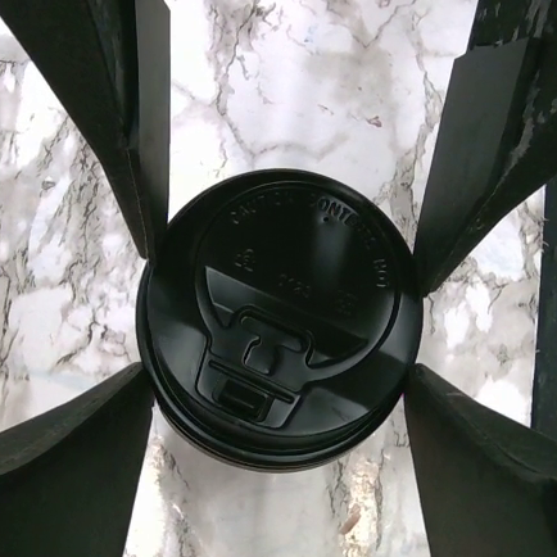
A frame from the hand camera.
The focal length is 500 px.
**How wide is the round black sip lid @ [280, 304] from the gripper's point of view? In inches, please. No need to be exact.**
It's about 3 in across.

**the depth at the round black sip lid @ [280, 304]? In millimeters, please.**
It's about 139 mm away.

